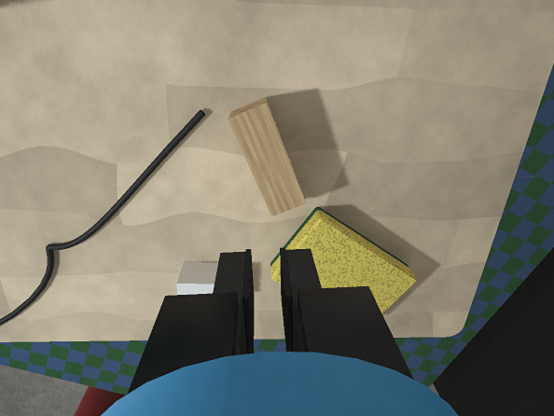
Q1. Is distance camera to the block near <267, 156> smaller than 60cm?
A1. Yep

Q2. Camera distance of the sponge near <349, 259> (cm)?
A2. 30.4

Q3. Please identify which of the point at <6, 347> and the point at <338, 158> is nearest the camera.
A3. point at <338, 158>

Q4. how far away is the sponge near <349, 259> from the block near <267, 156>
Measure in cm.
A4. 12.0

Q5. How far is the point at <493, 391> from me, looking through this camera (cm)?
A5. 56.5

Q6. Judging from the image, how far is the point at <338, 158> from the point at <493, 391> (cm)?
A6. 53.1

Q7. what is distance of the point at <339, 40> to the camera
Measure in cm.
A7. 25.4

